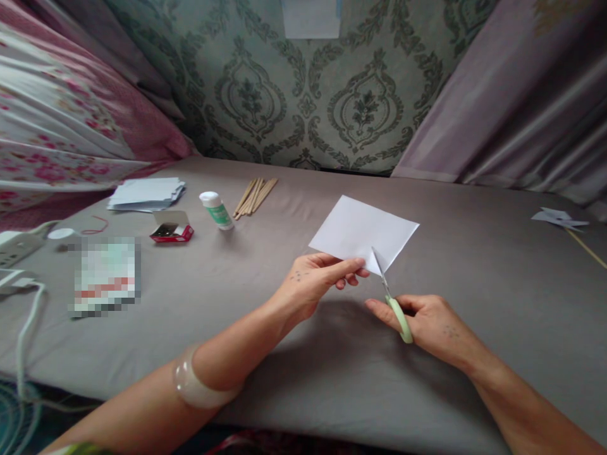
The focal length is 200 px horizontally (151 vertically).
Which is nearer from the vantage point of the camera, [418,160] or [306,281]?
[306,281]

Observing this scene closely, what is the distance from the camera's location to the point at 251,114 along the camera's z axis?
2.299ft

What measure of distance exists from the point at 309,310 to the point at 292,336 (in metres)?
0.074

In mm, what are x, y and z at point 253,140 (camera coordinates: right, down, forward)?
(-176, -421, 778)

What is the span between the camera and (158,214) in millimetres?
411

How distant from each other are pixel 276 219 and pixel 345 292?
24.8cm

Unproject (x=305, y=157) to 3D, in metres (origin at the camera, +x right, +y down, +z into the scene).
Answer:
(0.012, -0.354, 0.786)

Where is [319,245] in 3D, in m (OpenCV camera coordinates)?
(0.021, 0.030, 0.256)

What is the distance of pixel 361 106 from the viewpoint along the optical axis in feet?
1.955

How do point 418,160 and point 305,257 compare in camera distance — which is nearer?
point 305,257

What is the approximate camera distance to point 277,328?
20.3 centimetres

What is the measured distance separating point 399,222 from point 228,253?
0.966ft

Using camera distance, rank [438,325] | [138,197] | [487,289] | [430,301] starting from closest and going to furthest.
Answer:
[438,325] → [430,301] → [487,289] → [138,197]

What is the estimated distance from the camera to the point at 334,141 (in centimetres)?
70.9

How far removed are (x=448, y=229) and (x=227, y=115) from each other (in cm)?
82.3

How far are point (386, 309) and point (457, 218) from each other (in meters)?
0.423

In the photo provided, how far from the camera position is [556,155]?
524mm

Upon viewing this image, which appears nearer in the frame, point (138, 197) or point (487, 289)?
point (487, 289)

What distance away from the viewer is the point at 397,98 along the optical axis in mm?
559

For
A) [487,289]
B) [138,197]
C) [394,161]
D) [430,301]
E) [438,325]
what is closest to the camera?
[438,325]

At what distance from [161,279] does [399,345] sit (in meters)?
0.361

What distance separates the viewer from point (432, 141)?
534 millimetres

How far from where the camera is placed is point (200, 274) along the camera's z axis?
336 millimetres
